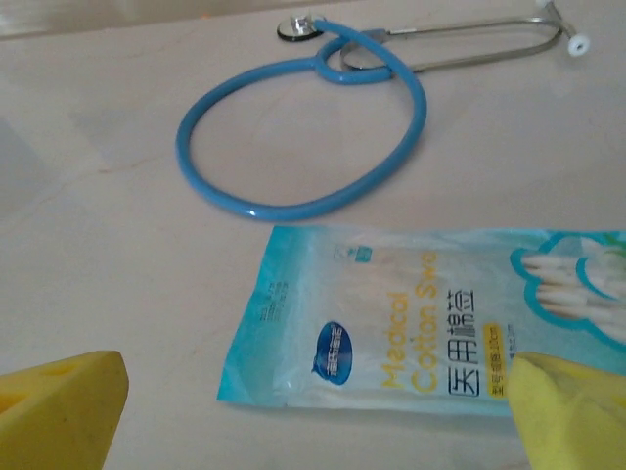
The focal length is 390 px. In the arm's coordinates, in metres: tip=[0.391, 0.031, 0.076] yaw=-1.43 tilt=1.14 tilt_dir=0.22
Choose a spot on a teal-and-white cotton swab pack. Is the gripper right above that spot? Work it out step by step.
Teal-and-white cotton swab pack: pixel (430, 324)
Where the gripper would land: (341, 430)
Gap right in the image ~ 0.037 m
Gap up in the image ~ 0.033 m
Image right, in the arm's axes = (cos(yaw), sin(yaw)) = (cos(-1.43), sin(-1.43)) = (0.140, -0.990)
Image up, in the arm's axes = (-sin(yaw), cos(yaw)) = (0.990, 0.140)
Move = gap right * image right + gap up * image up = 0.037 * (0.140, -0.990) + 0.033 * (0.990, 0.140) = (0.038, -0.032) m
Target = tip + move = (0.391, 0.031) + (0.038, -0.032) = (0.429, -0.001) m
Length of the move = sqrt(0.038**2 + (-0.032)**2) = 0.050 m
Lined up (within 0.02 m)? 0.050 >= 0.02, so no
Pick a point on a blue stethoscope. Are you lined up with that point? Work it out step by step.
Blue stethoscope: pixel (418, 110)
Where the gripper would land: (341, 430)
Gap right in the image ~ 0.055 m
Gap up in the image ~ 0.175 m
Image right, in the arm's axes = (cos(yaw), sin(yaw)) = (cos(-1.43), sin(-1.43)) = (0.140, -0.990)
Image up, in the arm's axes = (-sin(yaw), cos(yaw)) = (0.990, 0.140)
Move = gap right * image right + gap up * image up = 0.055 * (0.140, -0.990) + 0.175 * (0.990, 0.140) = (0.181, -0.030) m
Target = tip + move = (0.391, 0.031) + (0.181, -0.030) = (0.572, 0.001) m
Length of the move = sqrt(0.181**2 + (-0.030)**2) = 0.183 m
Lined up (within 0.02 m)? 0.183 >= 0.02, so no
